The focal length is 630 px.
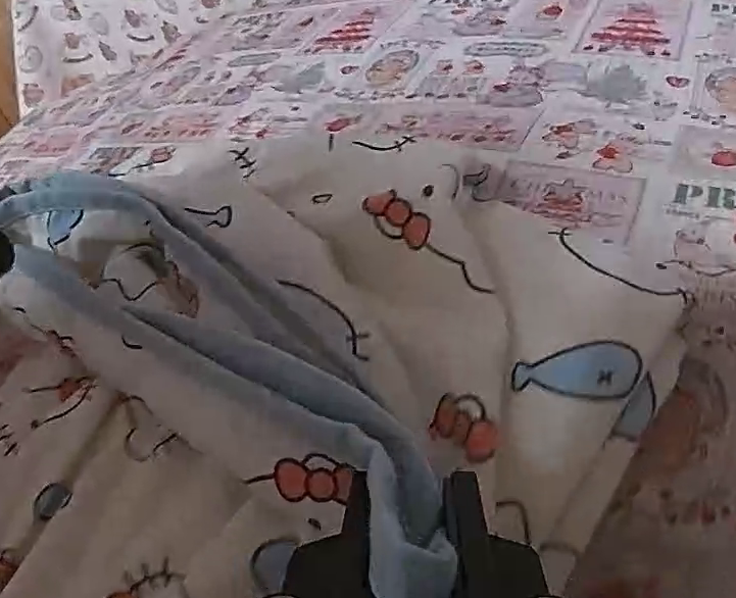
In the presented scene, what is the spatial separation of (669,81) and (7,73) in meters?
1.347

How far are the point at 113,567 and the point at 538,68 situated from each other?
0.267 meters

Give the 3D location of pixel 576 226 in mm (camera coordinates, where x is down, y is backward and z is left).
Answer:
(-25, -201, -69)

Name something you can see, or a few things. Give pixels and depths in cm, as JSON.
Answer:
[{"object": "blue waistband", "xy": [255, 356], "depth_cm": 15.9}]

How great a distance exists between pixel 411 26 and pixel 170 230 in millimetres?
222

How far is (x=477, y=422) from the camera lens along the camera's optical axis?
14.4cm

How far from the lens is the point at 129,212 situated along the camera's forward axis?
0.712ft

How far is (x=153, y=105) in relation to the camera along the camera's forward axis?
40.1 cm

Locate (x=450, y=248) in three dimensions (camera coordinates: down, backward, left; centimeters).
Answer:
(-1.5, -18.2, -2.4)

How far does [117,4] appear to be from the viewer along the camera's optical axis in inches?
22.89

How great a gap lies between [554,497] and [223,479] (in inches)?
3.45

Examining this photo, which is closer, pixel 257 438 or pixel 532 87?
pixel 257 438

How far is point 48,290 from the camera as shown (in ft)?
0.702

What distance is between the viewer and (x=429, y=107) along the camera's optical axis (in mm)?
280

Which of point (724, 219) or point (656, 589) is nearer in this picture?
point (656, 589)

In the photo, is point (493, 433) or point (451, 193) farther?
point (451, 193)

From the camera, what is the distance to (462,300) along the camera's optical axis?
0.561ft

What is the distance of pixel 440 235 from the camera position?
18.5 cm
